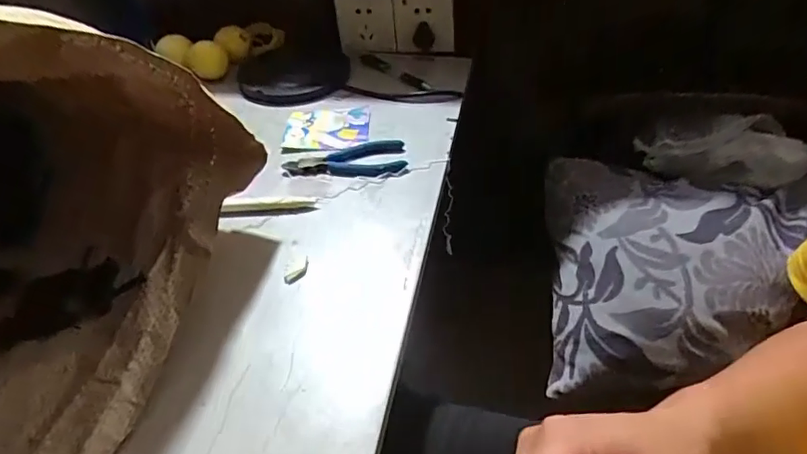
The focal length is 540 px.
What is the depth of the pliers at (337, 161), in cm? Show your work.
Edges: (281, 166), (405, 150)
Real size across the view: about 13.0 cm
Size in the image = sqrt((405 - 281)^2 + (166 - 150)^2) = 125 px
Distance from the camera = focal length * real size / size in the image = 540 * 13.0 / 125 = 56.2 cm
